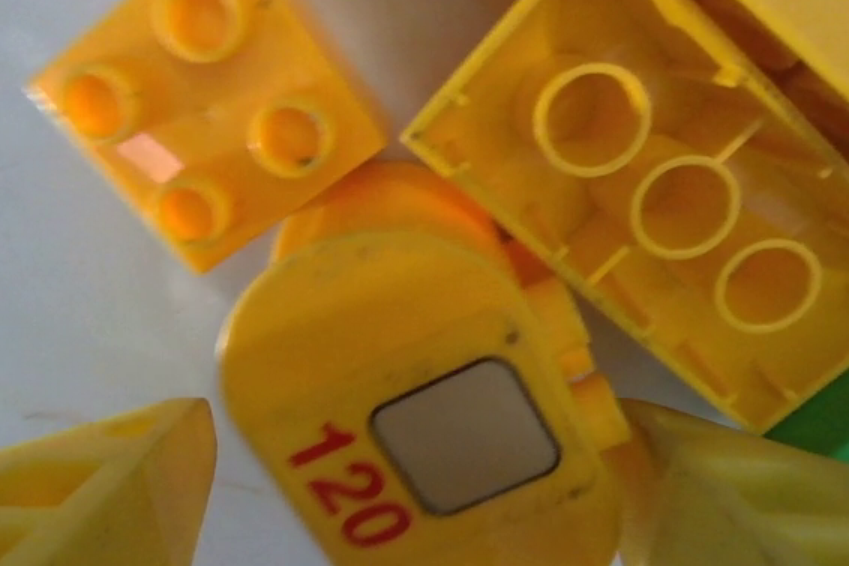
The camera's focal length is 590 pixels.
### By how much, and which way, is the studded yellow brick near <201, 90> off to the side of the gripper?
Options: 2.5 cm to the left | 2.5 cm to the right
2.5 cm to the left

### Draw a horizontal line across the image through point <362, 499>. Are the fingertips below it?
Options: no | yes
no

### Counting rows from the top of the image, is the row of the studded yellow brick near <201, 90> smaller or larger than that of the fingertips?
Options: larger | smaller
smaller

